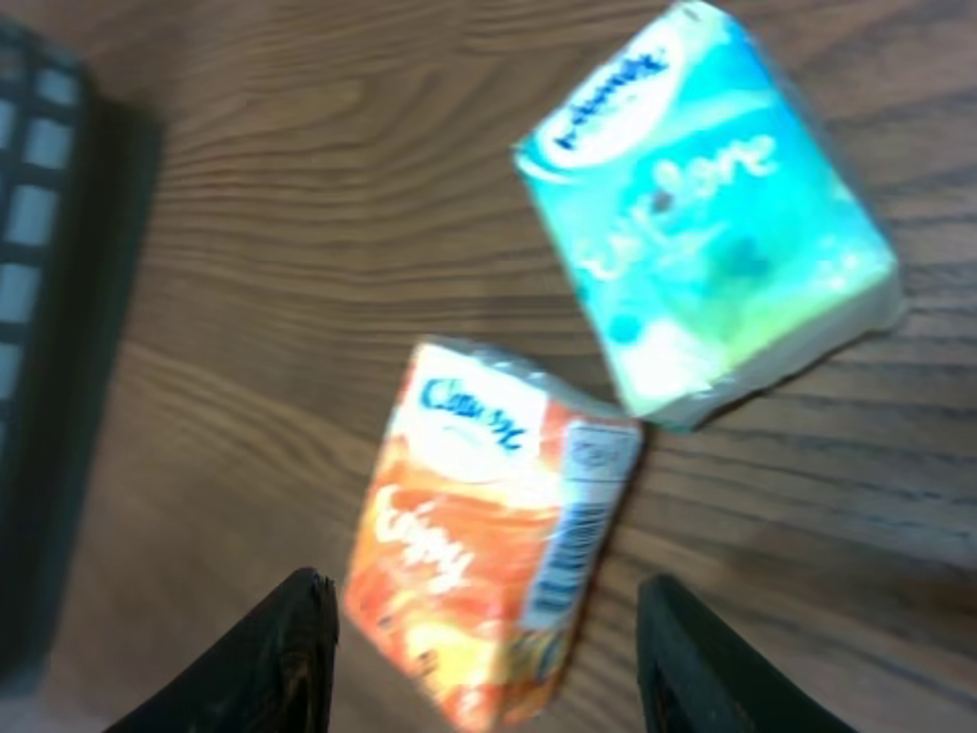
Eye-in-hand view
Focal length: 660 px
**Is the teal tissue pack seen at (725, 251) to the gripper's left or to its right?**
Right.

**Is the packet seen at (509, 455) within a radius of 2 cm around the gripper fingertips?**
No.

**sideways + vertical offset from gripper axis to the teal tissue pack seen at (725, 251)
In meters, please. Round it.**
Right by 0.04 m, up by 0.04 m.

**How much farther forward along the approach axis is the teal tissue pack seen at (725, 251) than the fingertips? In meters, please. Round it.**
0.04 m.

